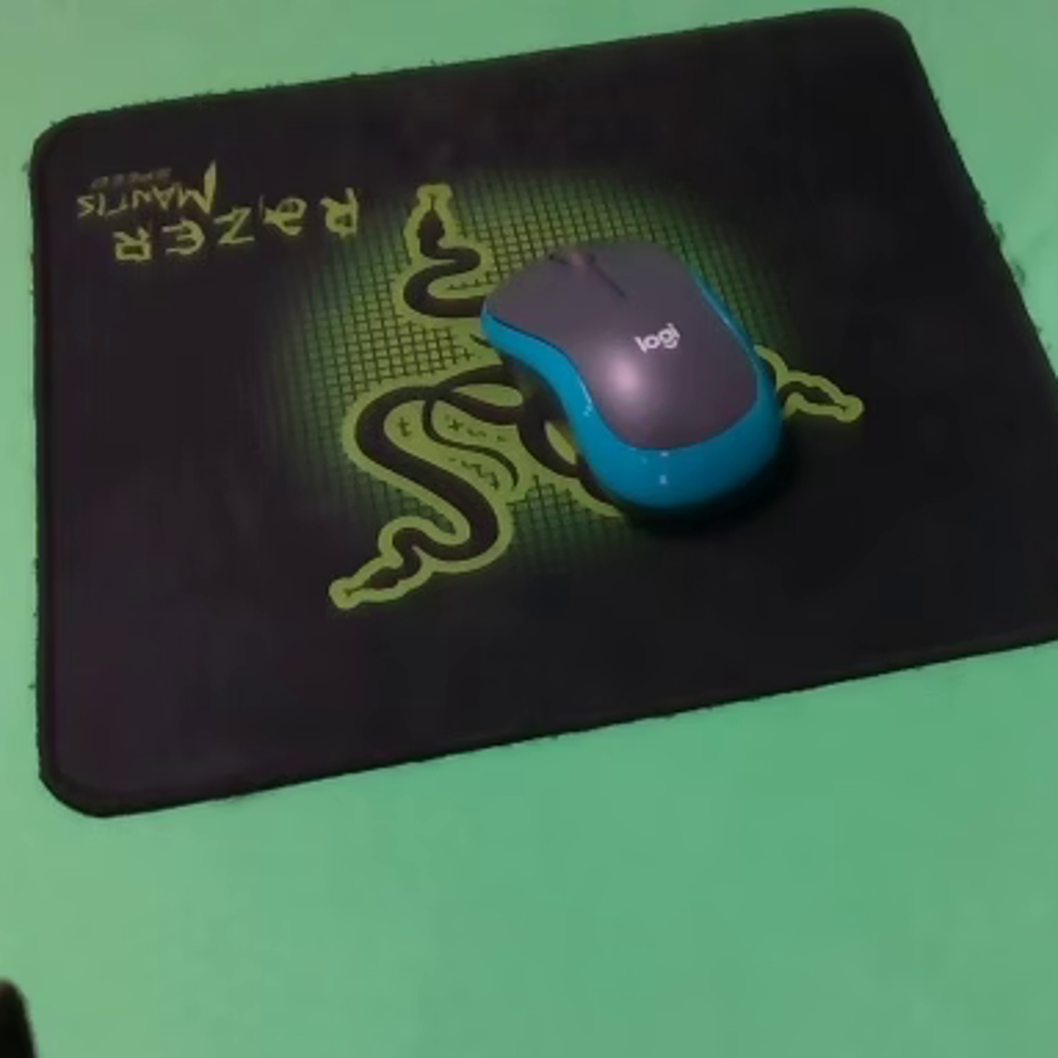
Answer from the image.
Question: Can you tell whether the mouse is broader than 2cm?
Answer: Yes

